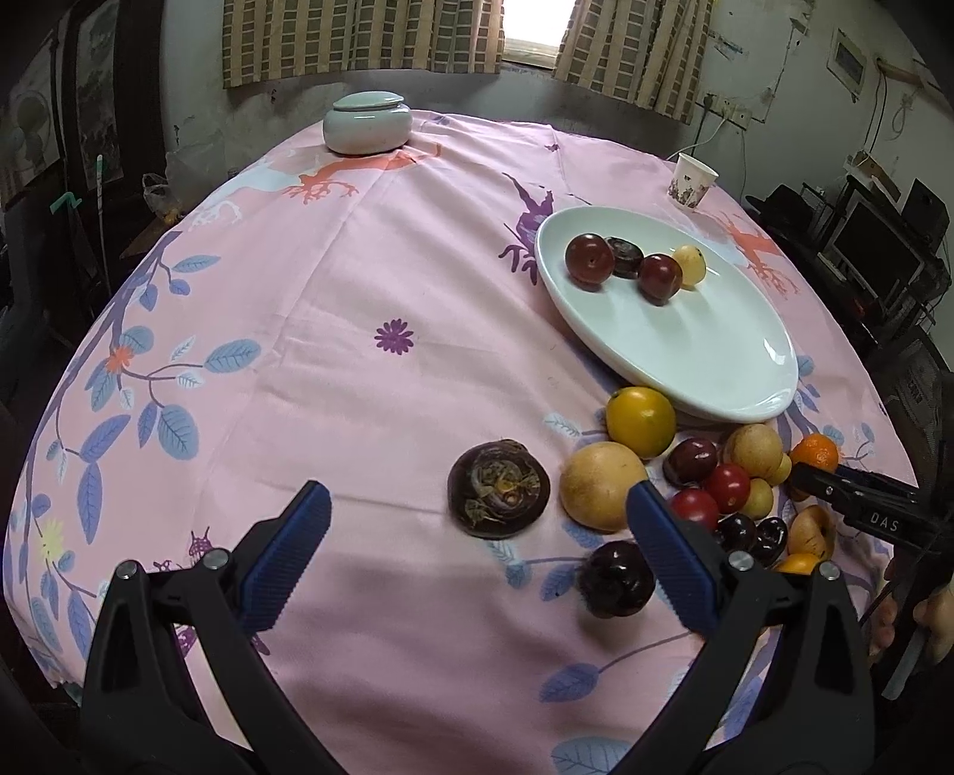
The dark wrinkled fruit at <498, 489> is approximately 1.8 inches in width.
